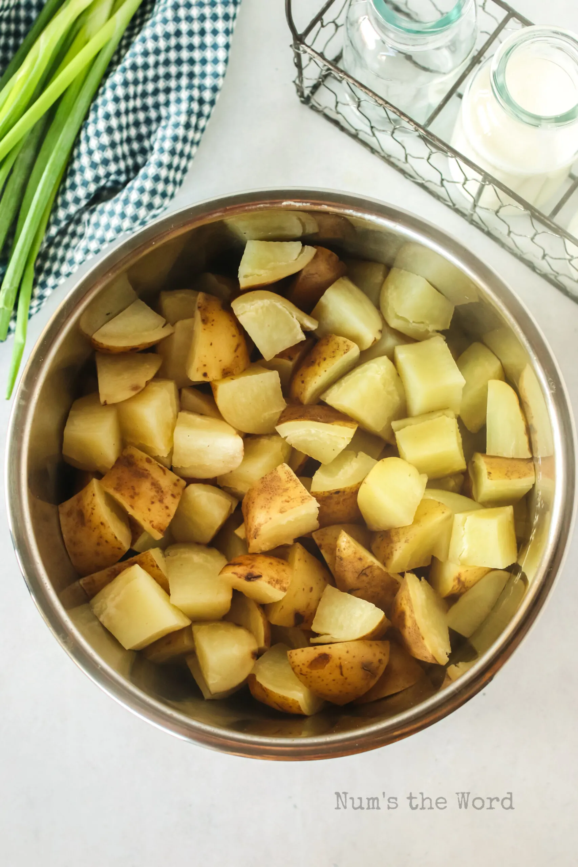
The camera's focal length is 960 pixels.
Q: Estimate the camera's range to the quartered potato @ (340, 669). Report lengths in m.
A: 0.416 metres
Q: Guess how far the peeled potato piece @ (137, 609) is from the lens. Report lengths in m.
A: 0.421 metres
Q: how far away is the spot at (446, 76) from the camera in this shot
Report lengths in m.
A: 0.464 metres
